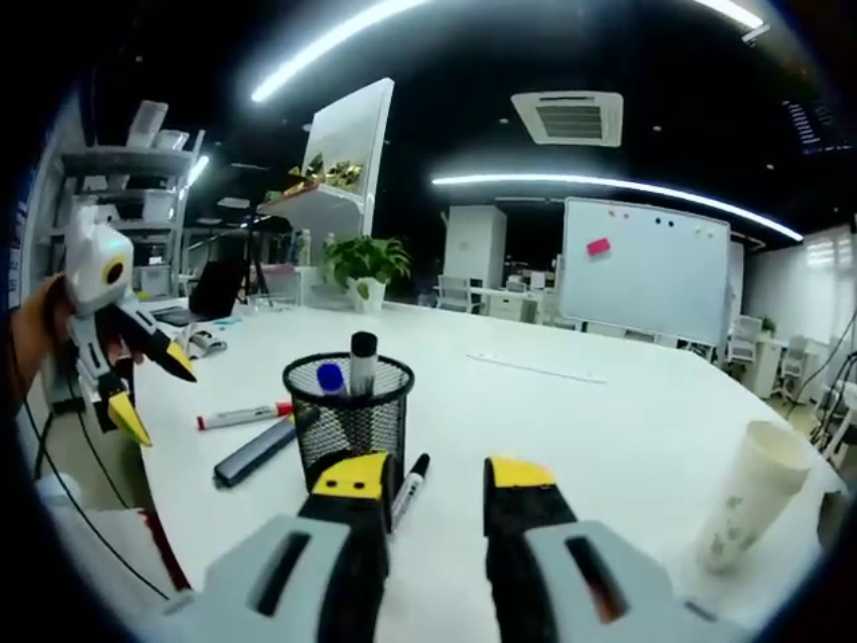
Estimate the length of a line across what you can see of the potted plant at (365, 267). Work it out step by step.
Actual size ≈ 30.3 cm
Opposite edges: (341, 286), (400, 241)
Size in the image = √((400 - 341)² + (286 - 241)²) = 74 px
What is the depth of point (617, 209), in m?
1.06
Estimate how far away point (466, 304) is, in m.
3.56
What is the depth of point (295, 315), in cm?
87.5
